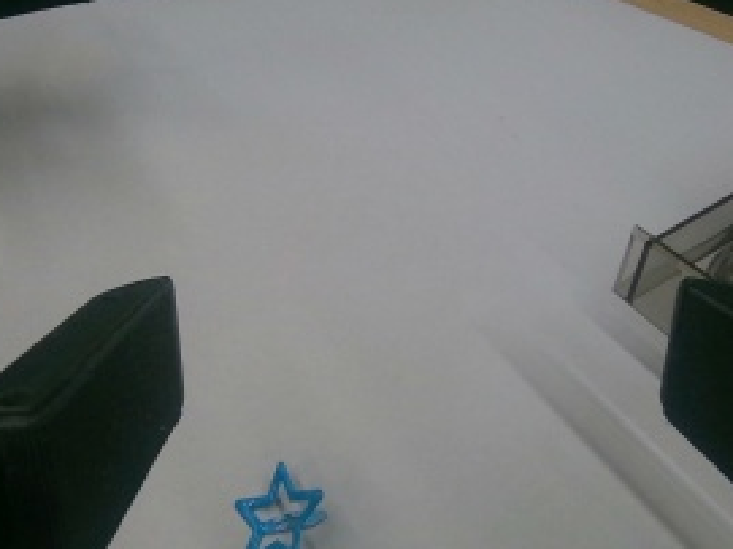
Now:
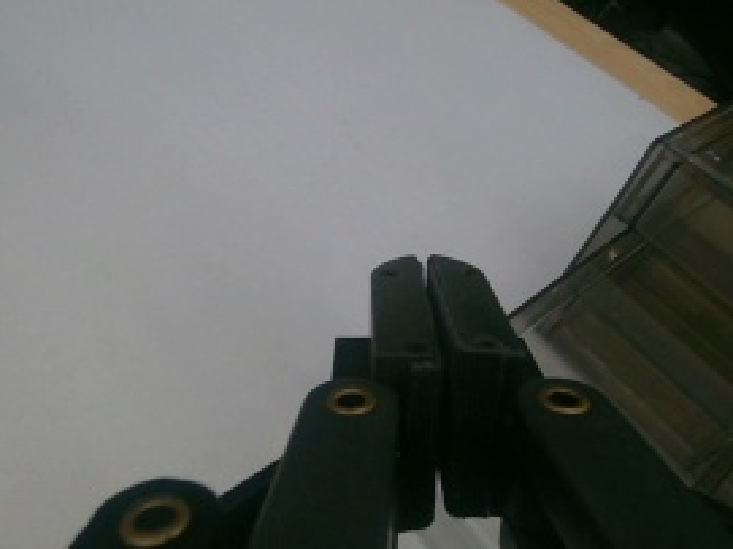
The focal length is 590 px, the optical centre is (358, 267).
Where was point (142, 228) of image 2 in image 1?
[327, 207]
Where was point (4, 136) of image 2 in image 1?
[216, 147]
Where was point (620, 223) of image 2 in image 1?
out of view
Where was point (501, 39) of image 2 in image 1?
[655, 43]
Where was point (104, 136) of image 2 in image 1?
[293, 143]
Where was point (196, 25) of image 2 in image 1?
[364, 59]
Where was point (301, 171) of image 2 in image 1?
[464, 160]
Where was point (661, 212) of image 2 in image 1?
out of view
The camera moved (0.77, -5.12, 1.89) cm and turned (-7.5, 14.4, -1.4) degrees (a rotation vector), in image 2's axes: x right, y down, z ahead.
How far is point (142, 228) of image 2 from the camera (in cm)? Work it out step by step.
In image 1: (327, 207)
Lens distortion: small
Corrected for the turn = (327, 207) rotated by (7.5, -14.4, 1.4) degrees = (173, 120)
Parallax in y = 120 - 228 = -108 px
Pixels from centre = 120 - 267 = -147 px
Depth = (focal length * move down - pixels from centre * move ahead) / parallax = (590 * (-5.12) - (-147) * 1.89) / (-108) = (-3020.8 - (-277.83)) / (-108) = -2742.97 / (-108) = 25.4 cm
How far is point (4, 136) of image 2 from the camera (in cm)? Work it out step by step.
In image 1: (216, 147)
Lens distortion: small
Corrected for the turn = (216, 147) rotated by (7.5, -14.4, 1.4) degrees = (40, 41)
Parallax in y = 41 - 136 = -95 px
Pixels from centre = 41 - 267 = -226 px
Depth = (focal length * move down - pixels from centre * move ahead) / parallax = (590 * (-5.12) - (-226) * 1.89) / (-95) = (-3020.8 - (-427.14)) / (-95) = -2593.66 / (-95) = 27.3 cm
